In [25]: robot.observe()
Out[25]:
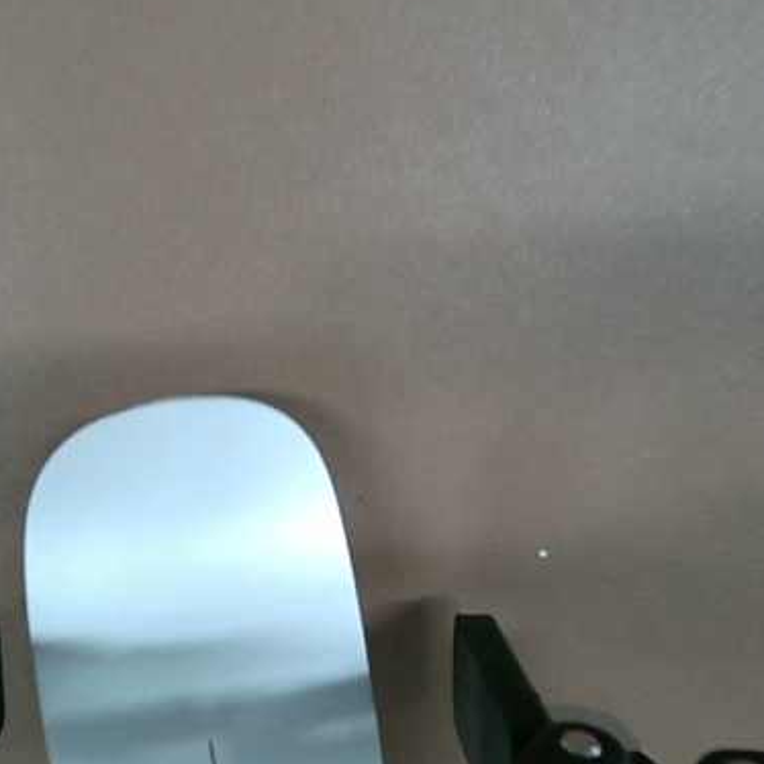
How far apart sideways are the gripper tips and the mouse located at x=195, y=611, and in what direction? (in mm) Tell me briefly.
Approximately 5 mm to the left.
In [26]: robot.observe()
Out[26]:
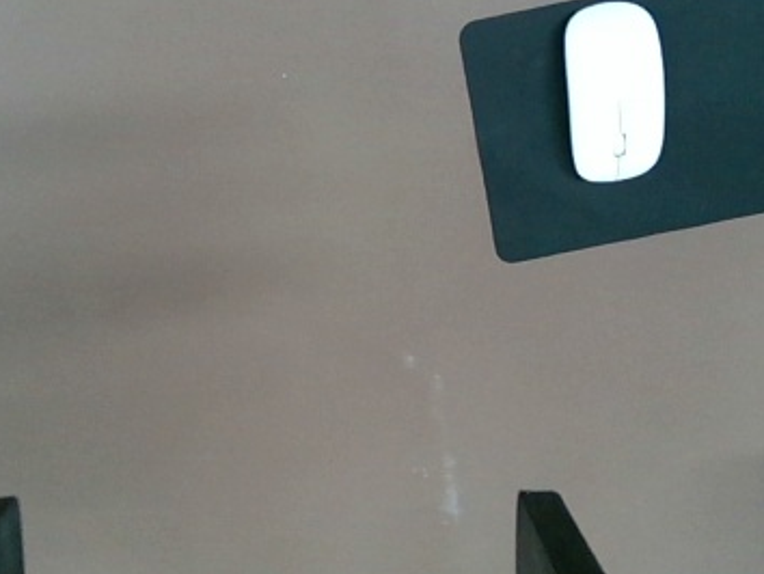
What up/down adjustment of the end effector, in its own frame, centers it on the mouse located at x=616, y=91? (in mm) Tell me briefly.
Offset is 93 mm up.
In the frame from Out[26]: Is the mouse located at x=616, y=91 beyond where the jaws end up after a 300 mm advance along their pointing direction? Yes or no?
yes
